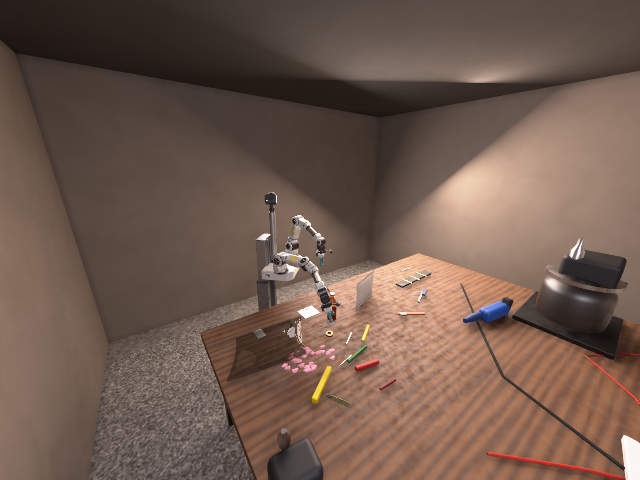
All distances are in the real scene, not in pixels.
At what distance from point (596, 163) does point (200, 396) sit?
14.033 ft

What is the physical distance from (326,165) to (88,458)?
379.4 centimetres

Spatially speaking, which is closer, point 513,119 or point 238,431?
point 238,431

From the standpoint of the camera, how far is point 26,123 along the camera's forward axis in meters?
1.740

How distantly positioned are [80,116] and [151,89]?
642 mm

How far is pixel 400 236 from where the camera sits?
4285 millimetres

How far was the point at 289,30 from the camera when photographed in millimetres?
1468

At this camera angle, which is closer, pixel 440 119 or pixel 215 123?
pixel 215 123

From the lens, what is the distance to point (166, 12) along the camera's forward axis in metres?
1.303

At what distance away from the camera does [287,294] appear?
365.5 cm

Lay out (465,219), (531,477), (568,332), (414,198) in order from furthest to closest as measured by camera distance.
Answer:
(414,198) → (465,219) → (568,332) → (531,477)

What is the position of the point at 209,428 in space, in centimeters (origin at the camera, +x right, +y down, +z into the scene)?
(-83.8, 142.9, 180.4)

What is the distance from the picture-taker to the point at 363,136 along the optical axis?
13.377ft

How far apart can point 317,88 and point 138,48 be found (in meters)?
1.580

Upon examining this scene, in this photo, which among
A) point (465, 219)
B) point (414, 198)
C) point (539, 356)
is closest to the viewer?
point (539, 356)

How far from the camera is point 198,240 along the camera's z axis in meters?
2.923

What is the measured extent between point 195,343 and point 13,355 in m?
1.705

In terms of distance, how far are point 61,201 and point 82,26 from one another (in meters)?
1.453

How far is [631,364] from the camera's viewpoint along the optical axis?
1438 mm

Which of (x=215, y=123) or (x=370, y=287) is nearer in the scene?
(x=370, y=287)

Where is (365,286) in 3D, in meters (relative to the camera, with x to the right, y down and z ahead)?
(0.380, 0.389, 1.989)

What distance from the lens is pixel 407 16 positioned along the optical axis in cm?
131.8

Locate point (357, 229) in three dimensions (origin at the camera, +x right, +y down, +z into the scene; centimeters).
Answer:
(72.1, -20.2, 457.5)
